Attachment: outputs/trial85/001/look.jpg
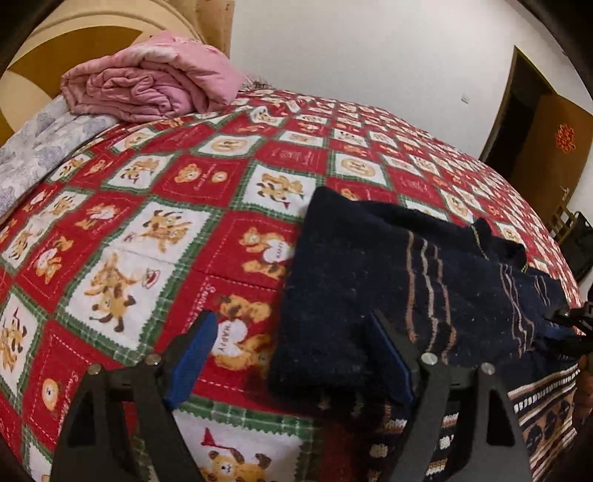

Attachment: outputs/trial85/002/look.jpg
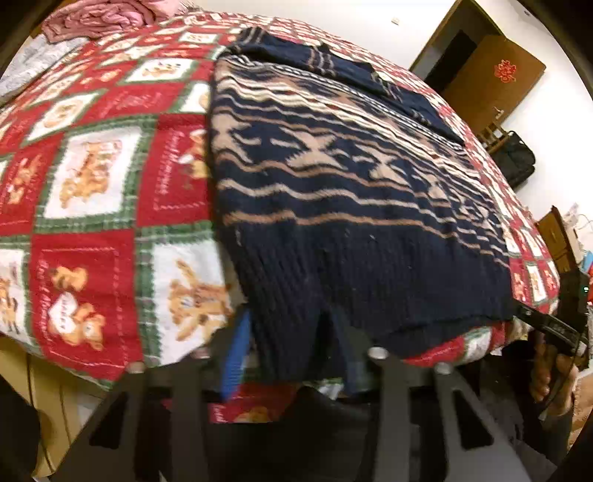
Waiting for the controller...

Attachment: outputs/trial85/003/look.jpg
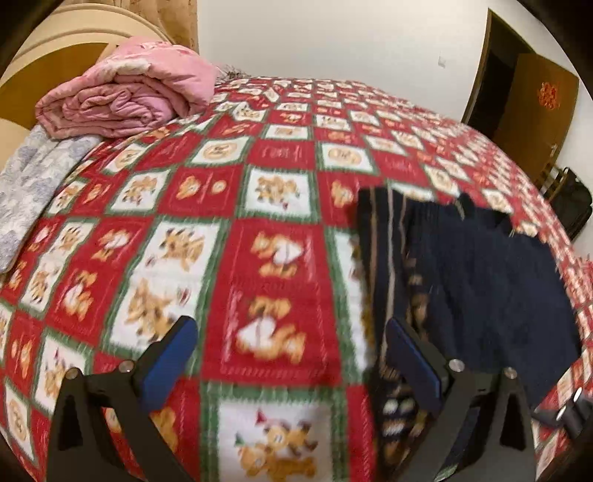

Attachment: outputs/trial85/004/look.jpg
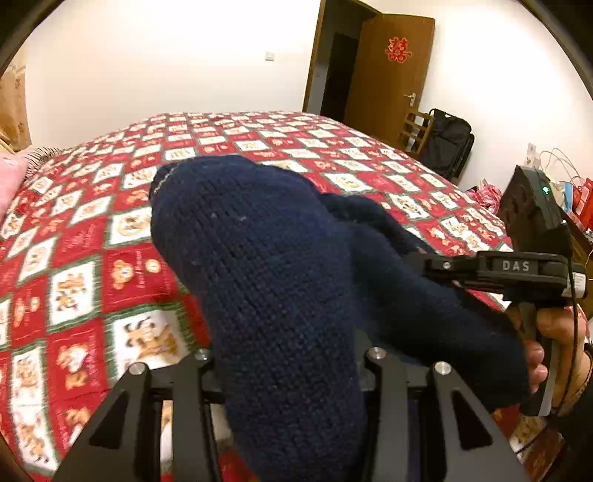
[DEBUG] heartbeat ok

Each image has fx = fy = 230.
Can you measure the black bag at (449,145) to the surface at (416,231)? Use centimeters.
roughly 159.8 centimeters
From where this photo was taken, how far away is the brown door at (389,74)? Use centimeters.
roughly 140.2 centimeters
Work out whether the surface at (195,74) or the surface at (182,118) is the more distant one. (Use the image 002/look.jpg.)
the surface at (195,74)
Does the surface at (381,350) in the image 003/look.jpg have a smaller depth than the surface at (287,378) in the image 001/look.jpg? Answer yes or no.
no
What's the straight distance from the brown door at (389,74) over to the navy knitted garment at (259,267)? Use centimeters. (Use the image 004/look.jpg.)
roughly 226.8 centimeters
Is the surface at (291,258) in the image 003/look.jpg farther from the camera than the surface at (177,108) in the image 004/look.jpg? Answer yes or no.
no
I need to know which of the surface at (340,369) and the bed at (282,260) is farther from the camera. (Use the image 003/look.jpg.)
the bed at (282,260)
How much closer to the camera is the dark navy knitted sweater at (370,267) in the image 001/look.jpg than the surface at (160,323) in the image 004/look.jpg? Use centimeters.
2.4 centimeters
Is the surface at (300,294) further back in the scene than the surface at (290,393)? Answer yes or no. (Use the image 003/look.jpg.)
yes
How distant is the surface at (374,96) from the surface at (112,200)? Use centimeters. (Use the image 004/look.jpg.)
roughly 220.9 centimeters
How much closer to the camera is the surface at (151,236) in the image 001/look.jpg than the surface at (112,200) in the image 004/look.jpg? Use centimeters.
12.6 centimeters
